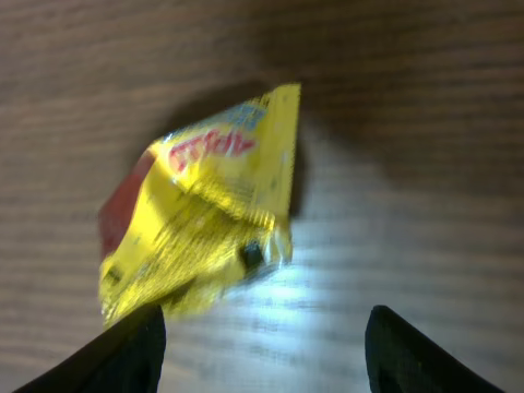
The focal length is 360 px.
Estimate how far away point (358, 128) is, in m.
0.131
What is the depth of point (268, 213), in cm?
10.8
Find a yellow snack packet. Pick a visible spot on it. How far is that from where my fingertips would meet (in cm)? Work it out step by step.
Where the fingertips would meet: pixel (258, 322), depth: about 9.5 cm
Yellow snack packet: pixel (195, 233), depth: about 12.6 cm
Ahead = object depth - fingertip depth = 12.6 - 9.5 = 3.1 cm
Right of the fingertips: about -2.3 cm
Down from the fingertips: about -2.1 cm
Straight-line distance = sqrt(ahead^2 + right^2 + down^2) = sqrt(3.1^2 + (-2.3)^2 + (-2.1)^2) = 4.4 cm
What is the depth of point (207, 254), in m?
0.128
